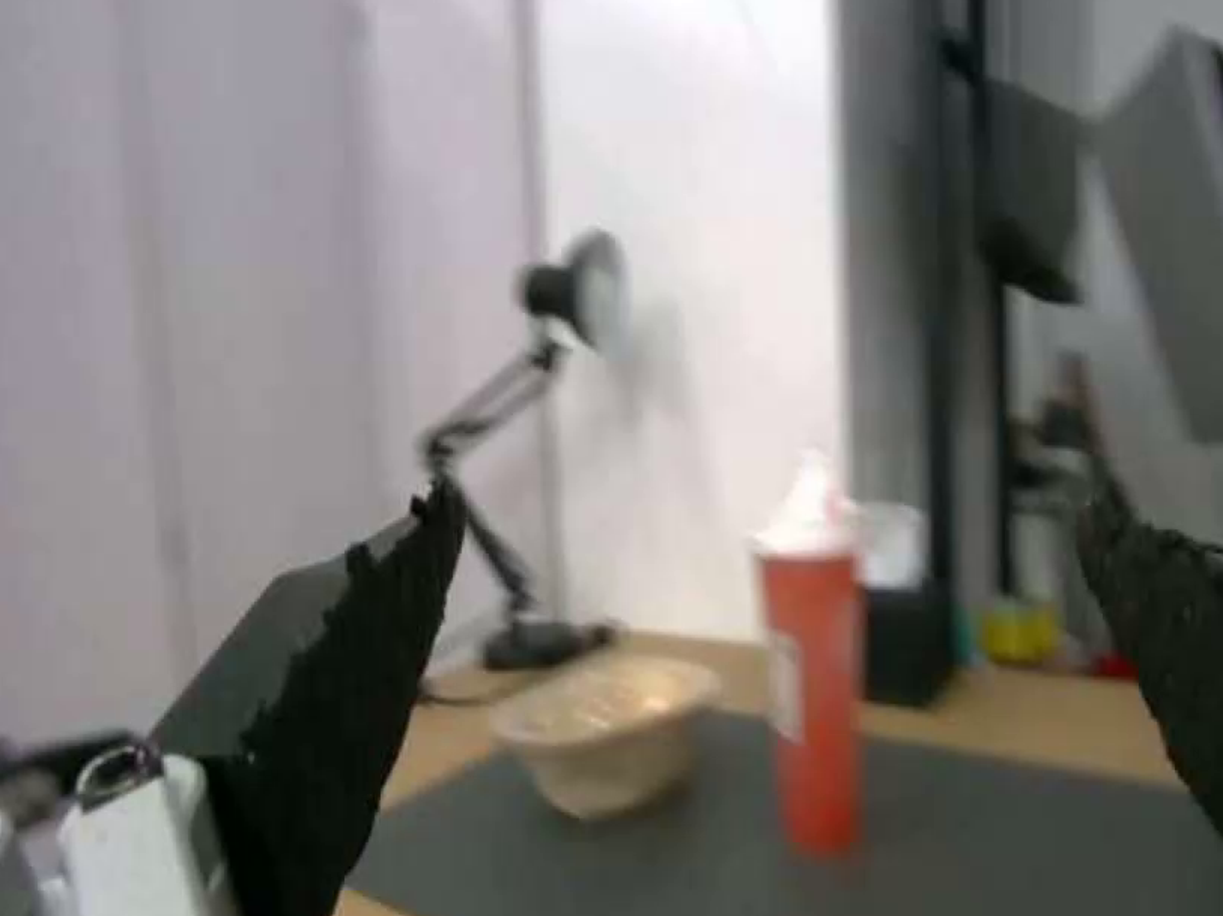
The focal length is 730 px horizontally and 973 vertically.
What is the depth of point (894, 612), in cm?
81.4
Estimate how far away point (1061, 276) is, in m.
1.22
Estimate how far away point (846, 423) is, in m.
1.00
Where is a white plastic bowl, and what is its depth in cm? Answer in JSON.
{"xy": [613, 770], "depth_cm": 59.3}
